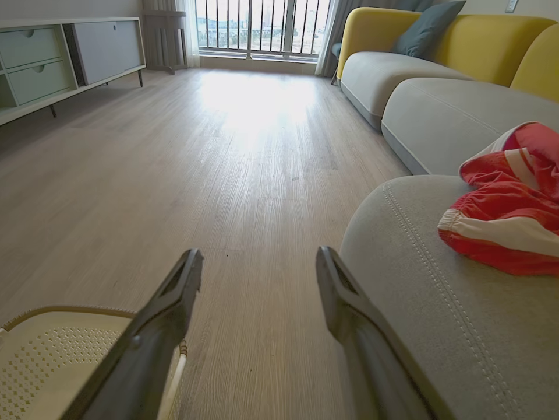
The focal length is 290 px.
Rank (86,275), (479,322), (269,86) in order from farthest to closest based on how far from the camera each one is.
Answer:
(269,86) → (86,275) → (479,322)

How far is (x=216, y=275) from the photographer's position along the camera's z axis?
72.6 cm

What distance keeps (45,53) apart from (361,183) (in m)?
1.623

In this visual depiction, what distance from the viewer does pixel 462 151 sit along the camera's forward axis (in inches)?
36.08

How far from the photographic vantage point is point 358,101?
2.026 m

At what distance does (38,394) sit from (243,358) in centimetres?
35.1

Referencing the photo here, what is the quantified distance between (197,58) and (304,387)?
365.4cm

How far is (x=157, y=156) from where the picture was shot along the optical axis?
1292 mm

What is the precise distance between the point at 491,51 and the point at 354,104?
2.698ft

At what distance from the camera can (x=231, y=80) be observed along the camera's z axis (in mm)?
2869

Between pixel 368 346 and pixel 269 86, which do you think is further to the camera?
pixel 269 86

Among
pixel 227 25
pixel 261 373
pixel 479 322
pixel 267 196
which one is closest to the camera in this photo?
pixel 479 322

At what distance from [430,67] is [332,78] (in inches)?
68.74

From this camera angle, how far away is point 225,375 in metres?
0.529

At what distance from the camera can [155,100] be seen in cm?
208.4

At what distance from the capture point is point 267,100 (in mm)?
2298

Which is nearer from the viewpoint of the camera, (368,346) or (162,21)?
(368,346)

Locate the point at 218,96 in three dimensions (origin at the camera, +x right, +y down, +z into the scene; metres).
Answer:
(-0.500, -0.921, 2.303)

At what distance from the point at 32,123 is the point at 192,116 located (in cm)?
92.2

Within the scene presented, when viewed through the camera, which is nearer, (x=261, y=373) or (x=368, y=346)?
(x=368, y=346)

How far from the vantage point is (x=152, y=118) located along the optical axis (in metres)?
1.734

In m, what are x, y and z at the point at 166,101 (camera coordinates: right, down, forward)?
(-0.828, -0.794, 2.050)

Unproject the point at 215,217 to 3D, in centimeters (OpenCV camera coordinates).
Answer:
(-21.3, 2.7, 93.6)
